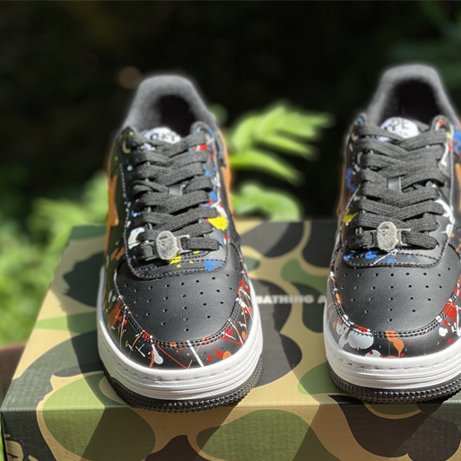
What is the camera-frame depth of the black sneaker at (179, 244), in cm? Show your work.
Edge pixels: (160, 75), (186, 409)
True span across the line of sight ≈ 22.4 cm
Span in pixels = √((186 − 160)² + (409 − 75)²) = 335 px
Focal length ≈ 1230 px
Distance = focal length × true span / span in pixels = 1230 × 22.4 / 335 = 82.2 cm
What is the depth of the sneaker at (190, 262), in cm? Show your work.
Edge pixels: (180, 77), (180, 410)
True span across the line of sight ≈ 22.3 cm
Span in pixels = 410 − 77 = 333 px
Distance = focal length × true span / span in pixels = 1230 × 22.3 / 333 = 82.4 cm
